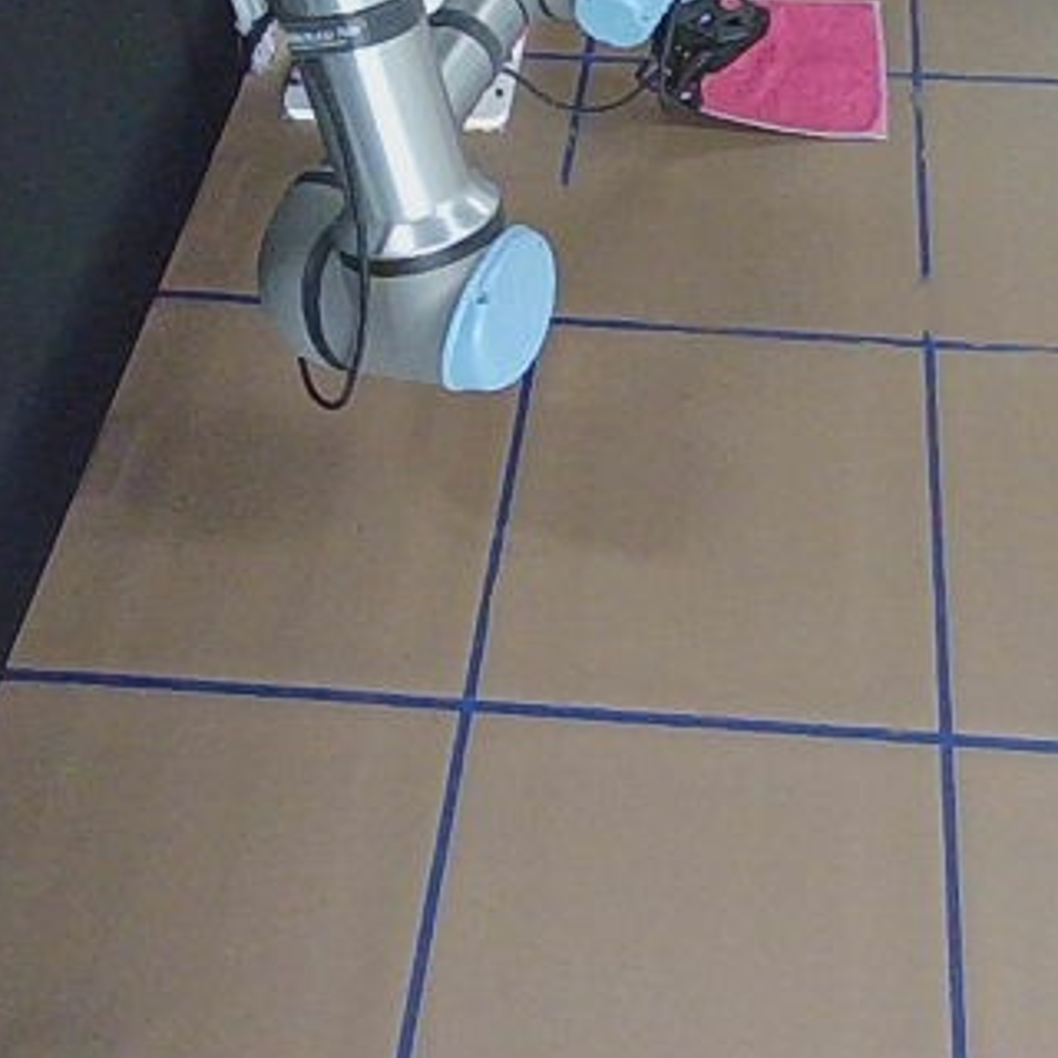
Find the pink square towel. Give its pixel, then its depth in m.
(821, 64), 1.463 m
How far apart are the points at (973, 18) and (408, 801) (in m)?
1.113
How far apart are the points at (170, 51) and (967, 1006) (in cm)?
131.1
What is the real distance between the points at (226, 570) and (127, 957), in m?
0.315
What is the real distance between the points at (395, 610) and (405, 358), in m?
0.320
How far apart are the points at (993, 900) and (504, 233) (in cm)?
62.3
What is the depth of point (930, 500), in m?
1.132
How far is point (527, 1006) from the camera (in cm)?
89.3
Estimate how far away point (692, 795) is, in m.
0.978
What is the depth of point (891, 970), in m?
0.908
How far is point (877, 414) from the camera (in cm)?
118.7
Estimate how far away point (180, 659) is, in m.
1.041
